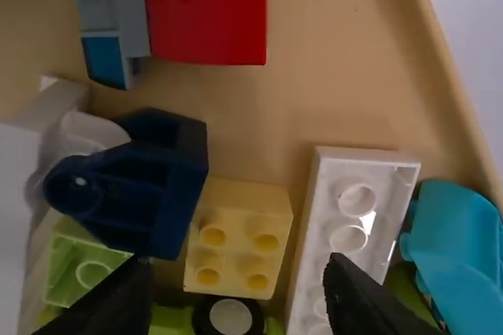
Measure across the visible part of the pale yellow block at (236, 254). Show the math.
Actual span ≈ 4.1 cm
Opposite edges: (231, 295), (246, 181)
Span in the image = √((246 - 231)² + (295 - 181)²) = 115 px
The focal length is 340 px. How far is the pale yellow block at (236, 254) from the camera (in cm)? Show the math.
Distance = focal length · actual span / span in the image = 340 · 4.1 / 115 = 12.1 cm
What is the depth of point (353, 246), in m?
0.124
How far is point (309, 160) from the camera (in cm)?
12.1
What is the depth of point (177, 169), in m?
0.086
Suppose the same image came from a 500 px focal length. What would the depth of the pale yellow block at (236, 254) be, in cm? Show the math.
Distance = focal length · actual span / span in the image = 500 · 4.1 / 115 = 17.8 cm
